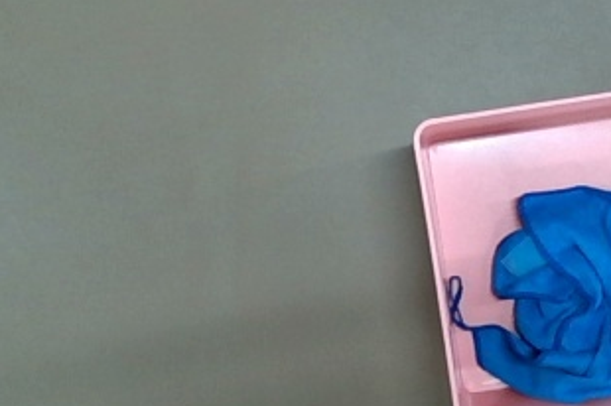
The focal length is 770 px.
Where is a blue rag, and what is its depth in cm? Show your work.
Pixel: (574, 351)
Edges: (539, 192), (549, 398)
Size in the image = √((549 − 539)² + (398 − 192)²) = 206 px
Actual size ≈ 16.7 cm
Depth = focal length × actual size / size in the image = 770 × 16.7 / 206 = 62.4 cm
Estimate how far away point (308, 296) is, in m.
0.66
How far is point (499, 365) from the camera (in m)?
0.64
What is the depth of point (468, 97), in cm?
63.7
